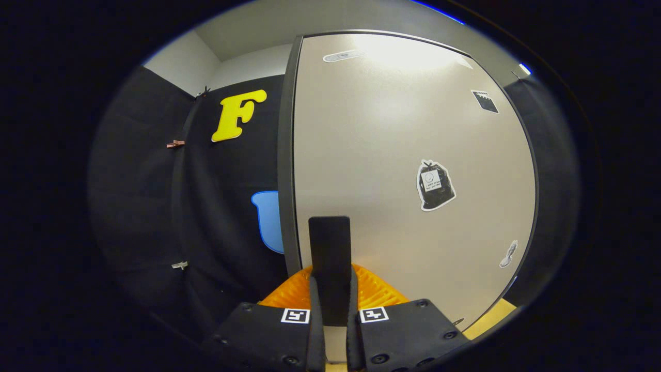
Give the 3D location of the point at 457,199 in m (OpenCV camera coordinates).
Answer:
(0.141, 0.012, 0.146)

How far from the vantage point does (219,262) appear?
2.052 feet

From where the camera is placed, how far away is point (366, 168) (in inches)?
6.00

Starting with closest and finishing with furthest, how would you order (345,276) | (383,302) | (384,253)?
1. (383,302)
2. (345,276)
3. (384,253)

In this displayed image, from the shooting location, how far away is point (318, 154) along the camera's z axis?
155 millimetres

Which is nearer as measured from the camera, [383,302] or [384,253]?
[383,302]

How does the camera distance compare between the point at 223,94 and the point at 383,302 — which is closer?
the point at 383,302

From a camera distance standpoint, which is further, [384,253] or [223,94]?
[223,94]

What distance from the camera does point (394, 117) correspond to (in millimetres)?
154

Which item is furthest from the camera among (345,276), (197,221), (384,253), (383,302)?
(197,221)

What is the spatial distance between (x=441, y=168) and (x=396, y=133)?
6.5cm

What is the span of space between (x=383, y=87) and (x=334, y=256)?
0.210 metres

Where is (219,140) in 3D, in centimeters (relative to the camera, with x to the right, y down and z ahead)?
(-58.1, -29.1, 68.7)

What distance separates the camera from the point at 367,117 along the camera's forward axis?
156mm

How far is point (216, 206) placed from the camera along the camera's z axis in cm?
65.7

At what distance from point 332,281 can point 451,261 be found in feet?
0.488

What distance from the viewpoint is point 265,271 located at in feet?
2.159

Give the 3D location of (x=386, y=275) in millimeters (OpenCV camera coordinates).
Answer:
(57, 102, 146)

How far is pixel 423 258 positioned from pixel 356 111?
19.4 cm

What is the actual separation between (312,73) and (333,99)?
64 millimetres

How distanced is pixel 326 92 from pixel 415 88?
4.57 inches

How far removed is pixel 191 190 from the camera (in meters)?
0.631

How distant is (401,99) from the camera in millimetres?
155
